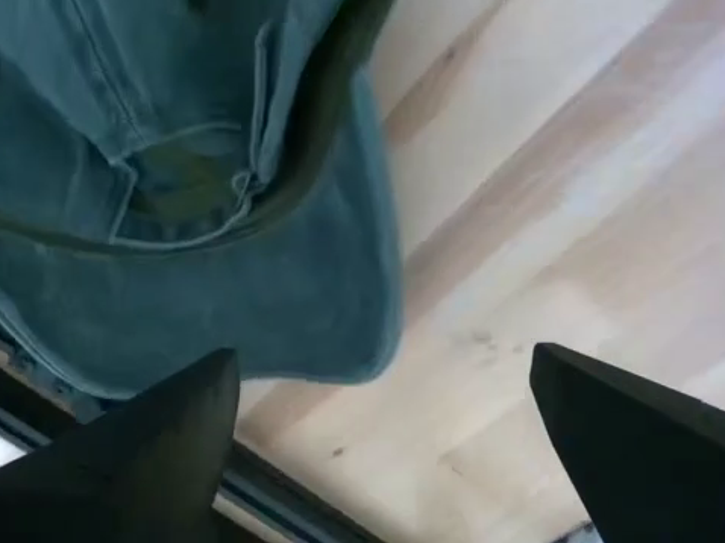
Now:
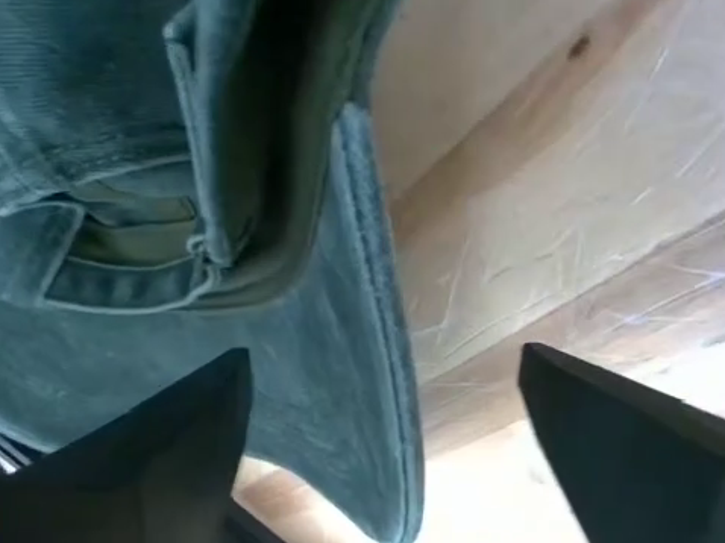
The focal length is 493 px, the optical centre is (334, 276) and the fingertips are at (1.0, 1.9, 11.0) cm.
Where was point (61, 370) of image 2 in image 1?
[104, 313]
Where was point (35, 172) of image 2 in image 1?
[150, 127]
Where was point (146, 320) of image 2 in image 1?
[179, 260]
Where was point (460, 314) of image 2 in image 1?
[406, 219]
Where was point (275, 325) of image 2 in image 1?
[294, 231]
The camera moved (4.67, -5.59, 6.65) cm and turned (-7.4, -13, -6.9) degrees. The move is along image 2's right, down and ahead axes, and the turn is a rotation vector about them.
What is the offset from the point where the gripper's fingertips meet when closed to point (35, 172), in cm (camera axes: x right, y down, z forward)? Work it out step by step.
Same point in image 1: (150, 127)
Lens distortion: small
Corrected for the turn = (150, 127) rotated by (7.4, 13, 6.9) degrees = (286, 50)
Disparity in x = 286 - 35 = 251 px
Pixels from centre = 286 - 334 = -48 px
Depth = (focal length · move right - pixels from centre · move ahead) / disparity = (493 · 4.67 - (-48) · 6.65) / 251 = (2302.31 - (-319.2)) / 251 = 2621.51 / 251 = 10.4 cm
Right of the camera = (x - centre x) · depth / focal length = (35 - 334) · 10.4 / 493 = -6.3 cm
Down from the camera = (y - centre y) · depth / focal length = (172 - 276) · 10.4 / 493 = -2.2 cm
Offset = (right, down, depth) - fingertips = (-6.3, -2.2, 10.4) - (1.0, 1.9, 11.0) = (-7.3, -4.1, -0.6) cm
Would the fingertips close on that exact spot? no
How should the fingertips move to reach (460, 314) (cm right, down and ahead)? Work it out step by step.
Same point in image 1: (406, 219)
Lens distortion: small
Corrected for the turn = (406, 219) rotated by (7.4, 13, 6.9) degrees = (541, 164)
Disparity in y = 164 - 314 = -150 px
Pixels from centre = 164 - 276 = -112 px
Depth = (focal length · move down - pixels from centre · move ahead) / disparity = (493 · (-5.59) - (-112) · 6.65) / (-150) = (-2755.87 - (-744.8)) / (-150) = -2011.07 / (-150) = 13.4 cm
Right of the camera = (x - centre x) · depth / focal length = (460 - 334) · 13.4 / 493 = 3.4 cm
Down from the camera = (y - centre y) · depth / focal length = (314 - 276) · 13.4 / 493 = 1.0 cm
Offset = (right, down, depth) - fingertips = (3.4, 1.0, 13.4) - (1.0, 1.9, 11.0) = (2.4, -0.9, 2.4) cm
Would the fingertips close on that exact spot? no
